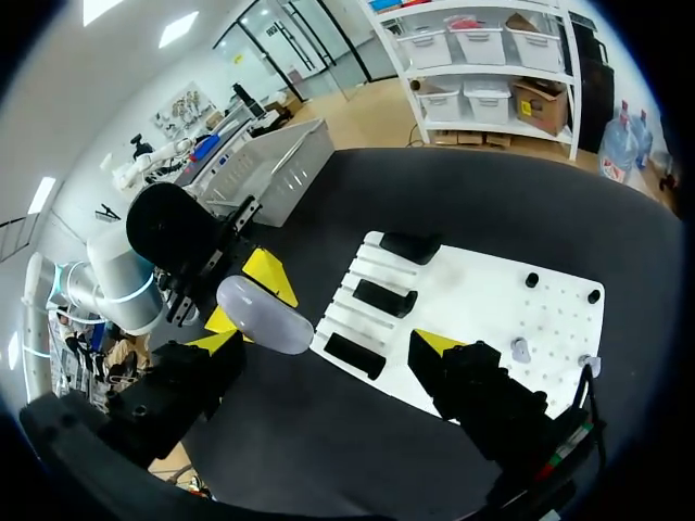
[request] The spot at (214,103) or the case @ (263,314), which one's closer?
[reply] The case @ (263,314), it seems.
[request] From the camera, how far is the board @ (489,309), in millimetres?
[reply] Its depth is about 168 millimetres.
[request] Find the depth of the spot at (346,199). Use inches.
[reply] The depth is 13.8 inches.
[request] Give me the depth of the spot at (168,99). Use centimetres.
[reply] It's 251.5 centimetres away.
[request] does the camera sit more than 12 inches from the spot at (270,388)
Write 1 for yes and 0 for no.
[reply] 0
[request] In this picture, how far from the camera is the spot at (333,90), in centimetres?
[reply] Somewhere near 319.7 centimetres.
